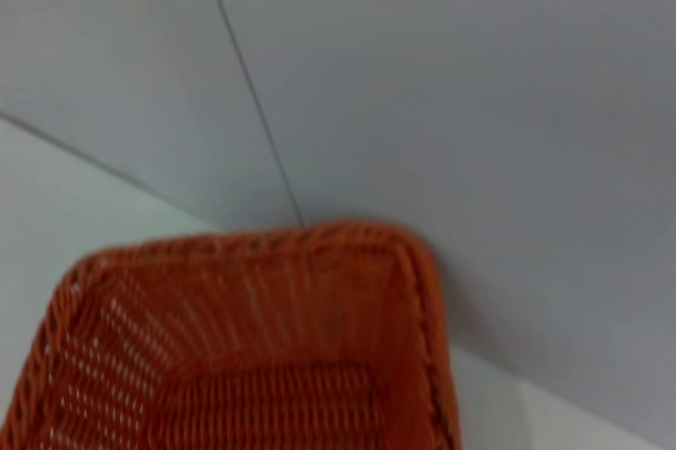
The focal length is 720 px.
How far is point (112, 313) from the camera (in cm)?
37.6
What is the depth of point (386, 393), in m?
0.37
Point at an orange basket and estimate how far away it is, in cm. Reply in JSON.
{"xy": [234, 407], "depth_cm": 39.4}
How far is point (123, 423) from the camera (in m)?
0.38
